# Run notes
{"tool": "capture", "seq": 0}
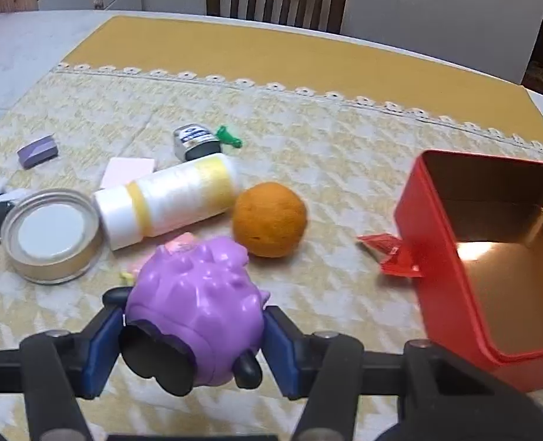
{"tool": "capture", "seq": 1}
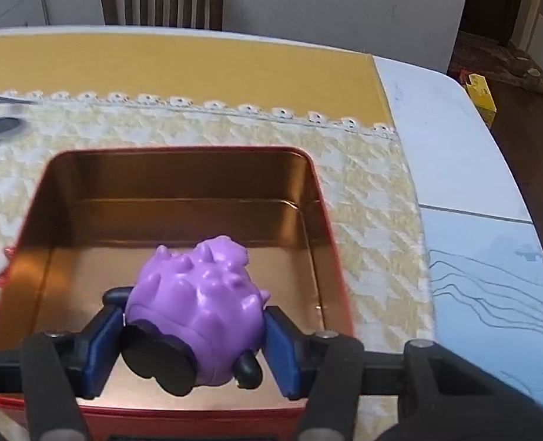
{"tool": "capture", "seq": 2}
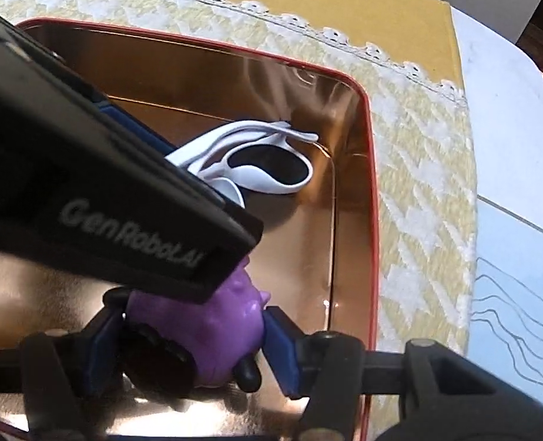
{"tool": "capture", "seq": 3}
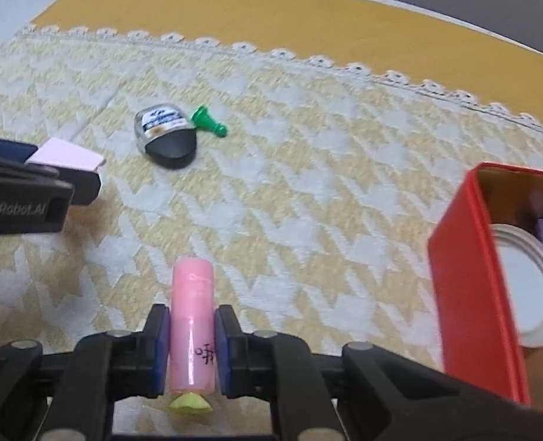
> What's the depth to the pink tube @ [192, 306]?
0.140 m.
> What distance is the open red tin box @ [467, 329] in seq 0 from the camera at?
0.239 m.
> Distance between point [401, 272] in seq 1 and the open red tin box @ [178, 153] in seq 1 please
0.182 m.
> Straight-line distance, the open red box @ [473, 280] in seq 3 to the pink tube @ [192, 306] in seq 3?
0.137 m.
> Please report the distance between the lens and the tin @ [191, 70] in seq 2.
0.212 m.
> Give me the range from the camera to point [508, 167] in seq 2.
0.305 m.
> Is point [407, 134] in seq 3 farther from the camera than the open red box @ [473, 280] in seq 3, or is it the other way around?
Point [407, 134] in seq 3.
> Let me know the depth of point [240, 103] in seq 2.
0.228 m.
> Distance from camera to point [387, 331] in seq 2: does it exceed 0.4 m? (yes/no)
No.
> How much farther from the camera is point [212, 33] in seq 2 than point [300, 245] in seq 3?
0.046 m.
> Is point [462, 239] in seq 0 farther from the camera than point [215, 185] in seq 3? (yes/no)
Yes.
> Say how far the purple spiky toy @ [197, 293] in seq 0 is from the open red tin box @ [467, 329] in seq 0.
0.186 m.
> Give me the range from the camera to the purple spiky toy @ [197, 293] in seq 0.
0.127 m.
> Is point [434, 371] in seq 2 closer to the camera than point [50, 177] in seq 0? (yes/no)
Yes.
